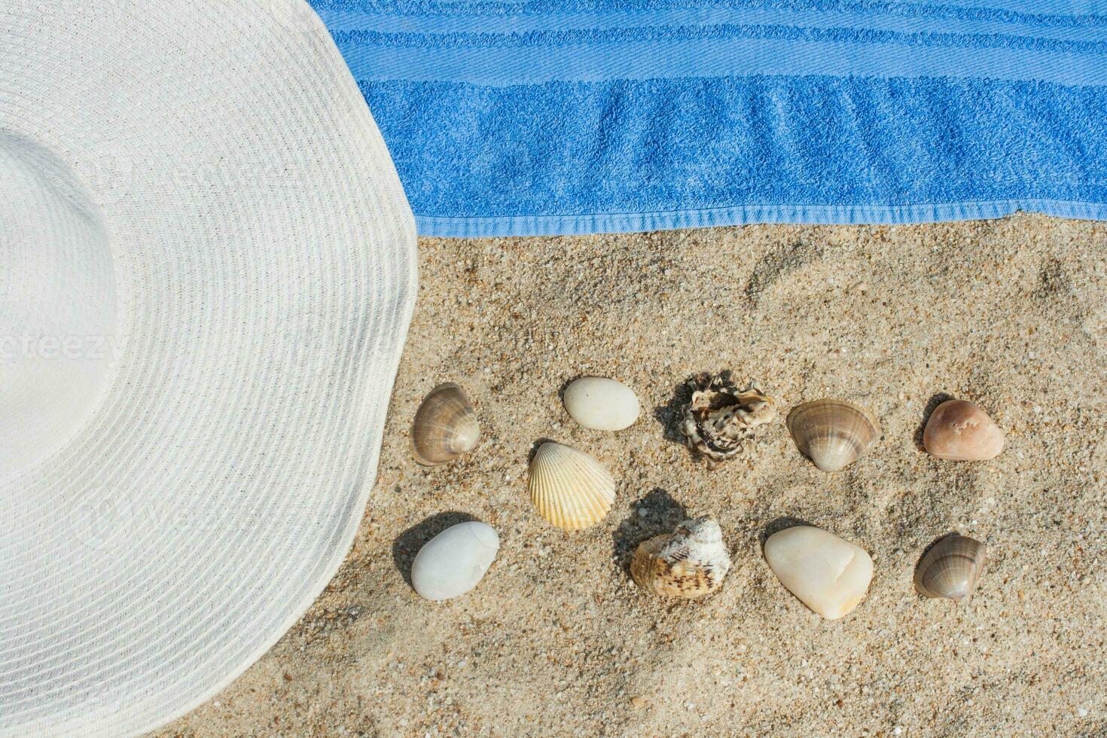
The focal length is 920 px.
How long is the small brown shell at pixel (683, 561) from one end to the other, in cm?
about 4.9 cm
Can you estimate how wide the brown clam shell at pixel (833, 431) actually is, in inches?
about 1.8 in
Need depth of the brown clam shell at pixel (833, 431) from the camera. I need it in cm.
about 47.1 cm
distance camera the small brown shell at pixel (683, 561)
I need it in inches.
about 17.8 in
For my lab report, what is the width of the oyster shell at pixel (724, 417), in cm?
about 4.6 cm
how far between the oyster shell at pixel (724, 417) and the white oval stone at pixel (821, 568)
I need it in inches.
about 3.5 in
